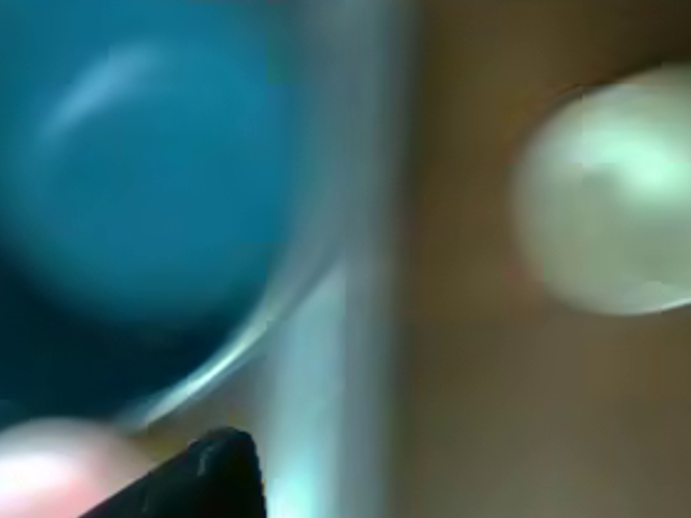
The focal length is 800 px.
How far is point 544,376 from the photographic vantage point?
33.2cm

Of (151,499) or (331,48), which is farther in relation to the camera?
(331,48)

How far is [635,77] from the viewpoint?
0.339 meters

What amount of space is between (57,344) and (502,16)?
23.8 cm

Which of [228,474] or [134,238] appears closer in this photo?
[228,474]

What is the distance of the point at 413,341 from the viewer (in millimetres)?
350

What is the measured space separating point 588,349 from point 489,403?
0.048 m

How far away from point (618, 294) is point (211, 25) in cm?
19.6

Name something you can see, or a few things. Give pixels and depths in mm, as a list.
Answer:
- cream cup (650, 188): 260 mm

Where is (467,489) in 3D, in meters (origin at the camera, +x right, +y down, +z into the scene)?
(0.052, 0.096, 0.335)

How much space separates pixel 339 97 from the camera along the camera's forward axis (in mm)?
375

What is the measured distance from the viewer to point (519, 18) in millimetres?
358

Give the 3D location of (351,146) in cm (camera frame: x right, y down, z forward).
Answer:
(0.4, -5.1, 36.9)

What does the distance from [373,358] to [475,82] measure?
0.132m

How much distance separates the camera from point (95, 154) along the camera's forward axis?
368 millimetres

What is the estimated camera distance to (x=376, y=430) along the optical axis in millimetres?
348

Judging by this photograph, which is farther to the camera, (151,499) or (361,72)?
(361,72)

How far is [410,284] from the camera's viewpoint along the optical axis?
354mm
